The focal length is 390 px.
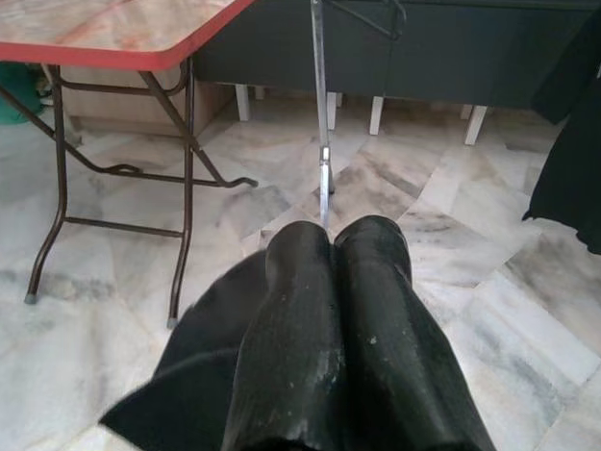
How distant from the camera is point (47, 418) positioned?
2.606 ft

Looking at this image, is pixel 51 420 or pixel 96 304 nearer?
pixel 51 420

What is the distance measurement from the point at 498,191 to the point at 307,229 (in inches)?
56.02

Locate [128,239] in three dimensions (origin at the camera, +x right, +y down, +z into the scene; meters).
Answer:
(-0.518, 0.043, 1.170)

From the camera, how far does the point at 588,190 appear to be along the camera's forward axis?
3.102ft

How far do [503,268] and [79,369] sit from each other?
1.102m

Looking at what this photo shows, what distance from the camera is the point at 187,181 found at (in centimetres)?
93.9

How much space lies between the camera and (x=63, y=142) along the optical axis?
1.020 meters

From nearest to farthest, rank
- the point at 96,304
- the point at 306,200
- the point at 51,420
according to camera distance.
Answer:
the point at 51,420 → the point at 96,304 → the point at 306,200

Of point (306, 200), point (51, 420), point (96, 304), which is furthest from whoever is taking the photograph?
point (306, 200)

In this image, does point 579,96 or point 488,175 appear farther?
point 488,175

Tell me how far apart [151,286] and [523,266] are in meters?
1.026

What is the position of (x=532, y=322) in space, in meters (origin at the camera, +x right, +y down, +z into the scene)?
(0.572, 0.239, 0.945)

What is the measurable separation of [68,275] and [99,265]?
81 mm

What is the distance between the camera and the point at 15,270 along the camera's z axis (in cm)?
109.1

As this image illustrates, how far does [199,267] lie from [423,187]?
809 millimetres

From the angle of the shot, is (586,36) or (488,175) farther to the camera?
(488,175)

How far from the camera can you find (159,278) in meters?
1.056

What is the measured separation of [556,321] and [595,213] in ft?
0.942

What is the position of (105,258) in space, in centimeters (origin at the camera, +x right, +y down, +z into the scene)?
(-56.2, 9.4, 111.8)

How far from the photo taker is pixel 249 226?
1.213 m

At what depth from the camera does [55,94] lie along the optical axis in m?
0.979

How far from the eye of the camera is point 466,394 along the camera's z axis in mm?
75
